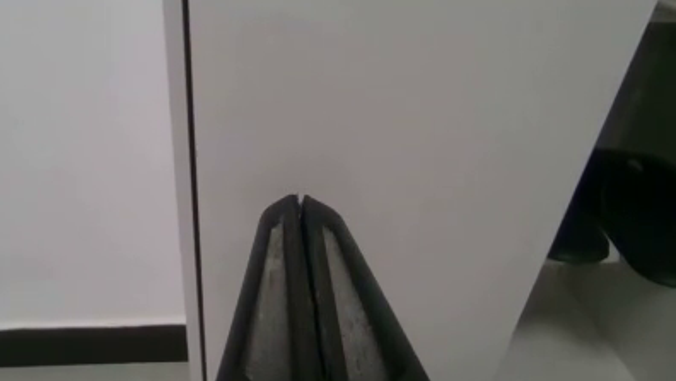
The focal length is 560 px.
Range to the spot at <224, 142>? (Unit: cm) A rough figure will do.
27 cm
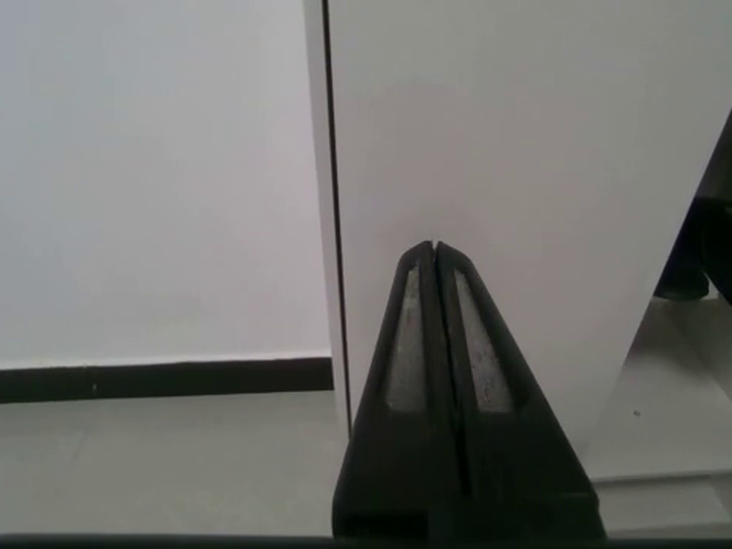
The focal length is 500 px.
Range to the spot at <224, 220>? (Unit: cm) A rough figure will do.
57 cm
